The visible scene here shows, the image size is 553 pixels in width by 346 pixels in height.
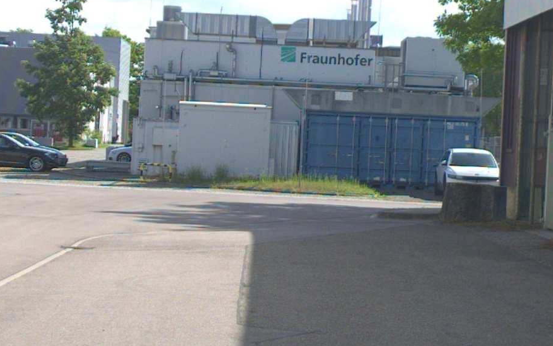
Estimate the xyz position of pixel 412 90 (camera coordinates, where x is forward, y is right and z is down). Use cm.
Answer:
(7652, 500, -302)

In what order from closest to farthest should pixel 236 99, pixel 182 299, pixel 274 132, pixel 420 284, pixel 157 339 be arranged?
pixel 157 339 < pixel 182 299 < pixel 420 284 < pixel 274 132 < pixel 236 99

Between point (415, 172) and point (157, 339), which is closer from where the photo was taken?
point (157, 339)

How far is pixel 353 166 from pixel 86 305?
5217 cm

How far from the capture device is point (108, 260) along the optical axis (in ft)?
86.6

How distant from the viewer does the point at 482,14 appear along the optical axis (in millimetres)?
52562

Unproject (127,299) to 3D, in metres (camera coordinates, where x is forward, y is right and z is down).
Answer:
(19.81, -1.42, 1.20)

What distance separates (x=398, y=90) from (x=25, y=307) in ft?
192

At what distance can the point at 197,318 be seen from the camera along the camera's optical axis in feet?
58.3

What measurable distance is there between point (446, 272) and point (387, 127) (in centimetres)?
4554

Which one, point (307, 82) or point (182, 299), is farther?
point (307, 82)

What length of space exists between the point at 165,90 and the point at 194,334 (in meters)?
60.5

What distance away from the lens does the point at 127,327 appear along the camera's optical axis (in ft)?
55.4

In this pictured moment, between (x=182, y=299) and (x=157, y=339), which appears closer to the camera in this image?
(x=157, y=339)

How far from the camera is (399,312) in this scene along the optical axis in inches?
746

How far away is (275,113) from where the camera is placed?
2762 inches

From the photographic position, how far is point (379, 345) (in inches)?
627

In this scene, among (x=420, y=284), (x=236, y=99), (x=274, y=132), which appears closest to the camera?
(x=420, y=284)

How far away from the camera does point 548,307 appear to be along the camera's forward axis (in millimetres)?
20071

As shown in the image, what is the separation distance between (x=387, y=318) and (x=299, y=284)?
13.1 feet

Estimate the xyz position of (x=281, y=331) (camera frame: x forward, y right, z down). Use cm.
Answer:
(1678, 4, 127)

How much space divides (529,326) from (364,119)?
174 feet

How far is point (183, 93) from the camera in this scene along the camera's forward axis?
252 ft
